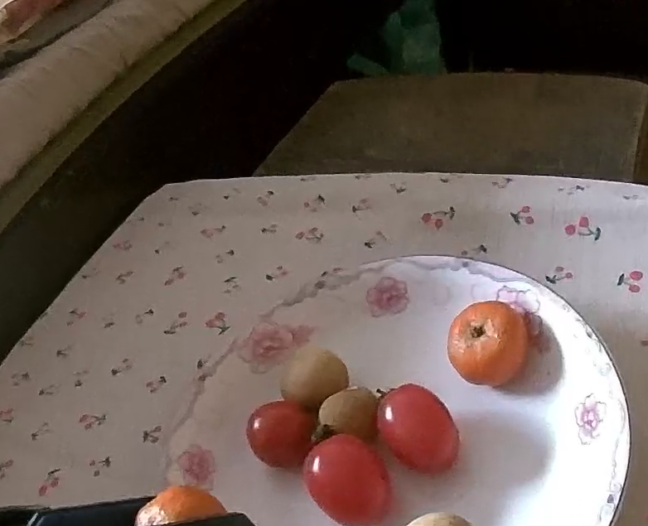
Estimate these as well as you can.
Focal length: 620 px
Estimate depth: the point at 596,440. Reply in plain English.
It's roughly 0.194 meters from the lens.
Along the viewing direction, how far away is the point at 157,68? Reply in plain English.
I'd say 0.552 meters.
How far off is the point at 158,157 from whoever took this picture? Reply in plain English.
The point at 158,157 sits about 0.547 meters away.
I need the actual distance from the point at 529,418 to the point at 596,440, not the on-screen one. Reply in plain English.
The distance is about 0.036 meters.
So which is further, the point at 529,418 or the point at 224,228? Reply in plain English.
The more distant is the point at 224,228.
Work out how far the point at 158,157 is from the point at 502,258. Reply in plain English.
That's roughly 0.352 meters.
